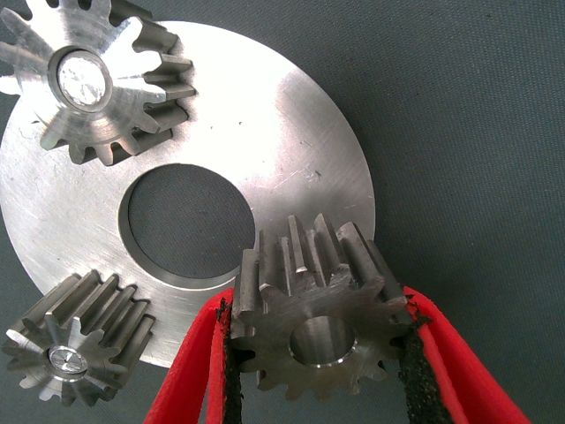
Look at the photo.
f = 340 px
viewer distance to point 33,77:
86 millimeters.
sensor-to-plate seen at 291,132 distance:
117 millimeters.
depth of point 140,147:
93 millimeters.
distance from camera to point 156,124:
91 millimeters.
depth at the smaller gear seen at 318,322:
83 millimeters.
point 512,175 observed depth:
128 millimeters.
